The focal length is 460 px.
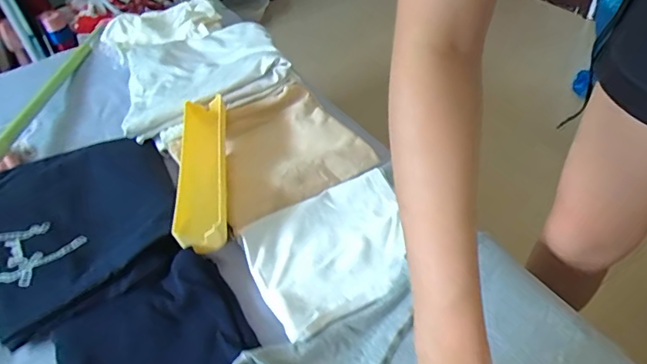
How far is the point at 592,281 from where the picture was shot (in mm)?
657

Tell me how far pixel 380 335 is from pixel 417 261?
18.3 centimetres

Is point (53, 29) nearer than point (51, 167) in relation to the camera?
No

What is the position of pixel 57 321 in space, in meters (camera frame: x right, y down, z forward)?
(-0.281, 0.148, 0.484)

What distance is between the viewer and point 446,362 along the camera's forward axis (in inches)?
11.69

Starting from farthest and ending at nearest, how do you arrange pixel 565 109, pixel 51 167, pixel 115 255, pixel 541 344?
pixel 565 109
pixel 51 167
pixel 115 255
pixel 541 344

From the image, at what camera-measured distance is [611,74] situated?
451mm

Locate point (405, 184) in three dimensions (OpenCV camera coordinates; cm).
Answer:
(5.9, 0.2, 32.7)

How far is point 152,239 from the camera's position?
20.14 inches

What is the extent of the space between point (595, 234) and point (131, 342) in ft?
1.726

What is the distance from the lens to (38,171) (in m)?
0.617

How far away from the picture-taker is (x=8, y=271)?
1.670 feet

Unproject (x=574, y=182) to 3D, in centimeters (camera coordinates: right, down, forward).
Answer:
(28.5, 0.0, 52.0)

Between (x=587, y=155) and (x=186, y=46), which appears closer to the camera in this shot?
(x=587, y=155)

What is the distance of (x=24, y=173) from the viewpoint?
2.007 ft

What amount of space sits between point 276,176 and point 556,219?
0.347 metres

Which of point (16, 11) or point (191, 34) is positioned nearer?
point (191, 34)

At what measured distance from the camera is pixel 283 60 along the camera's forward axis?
716mm

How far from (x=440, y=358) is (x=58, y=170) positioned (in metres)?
0.557

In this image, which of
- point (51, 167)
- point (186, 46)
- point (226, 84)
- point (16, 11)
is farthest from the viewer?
point (16, 11)

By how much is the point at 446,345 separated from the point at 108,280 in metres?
0.370

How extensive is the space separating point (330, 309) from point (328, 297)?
0.051 feet

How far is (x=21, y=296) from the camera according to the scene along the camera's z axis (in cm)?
49.9
